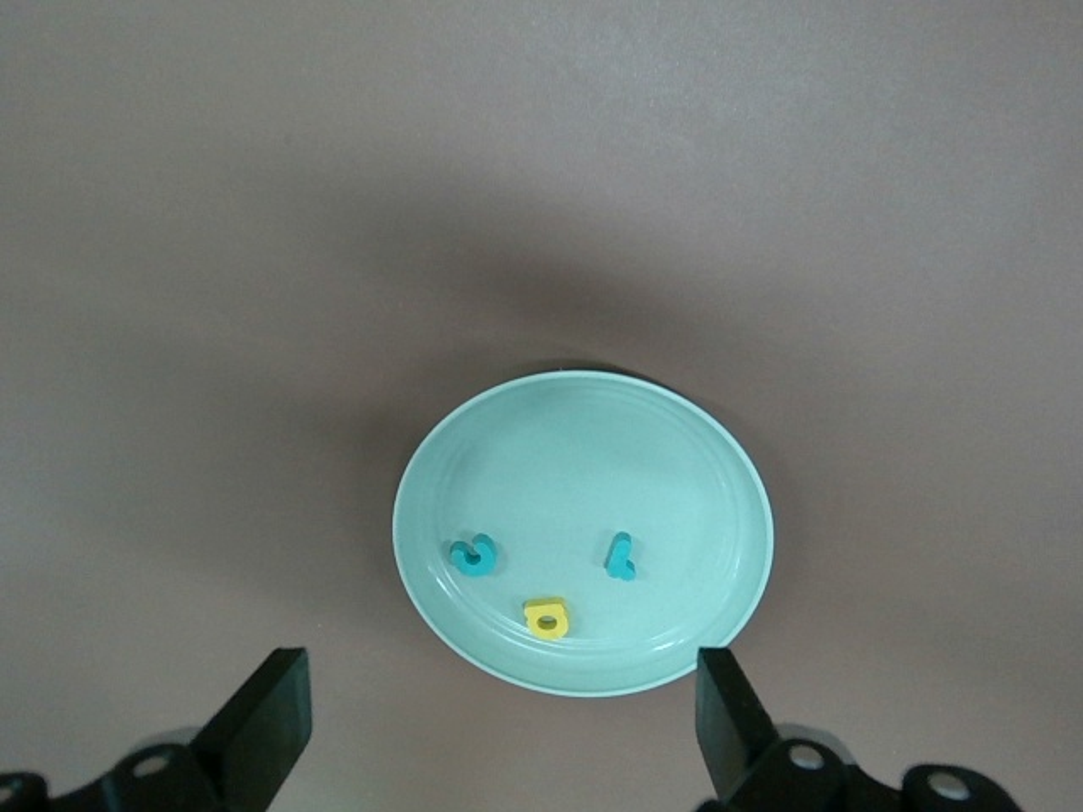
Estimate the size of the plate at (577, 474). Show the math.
True size ≈ 19.6 cm
Edges: (393, 533), (772, 533)
Size in the image = 772 - 393 = 379 px
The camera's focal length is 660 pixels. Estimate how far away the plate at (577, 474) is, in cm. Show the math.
Distance from the camera = focal length · true size / size in the image = 660 · 19.6 / 379 = 34.1 cm
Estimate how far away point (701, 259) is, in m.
0.308
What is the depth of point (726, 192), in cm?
29.5
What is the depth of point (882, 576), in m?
0.364
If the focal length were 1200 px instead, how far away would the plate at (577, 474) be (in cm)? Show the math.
Distance from the camera = focal length · true size / size in the image = 1200 · 19.6 / 379 = 62.1 cm
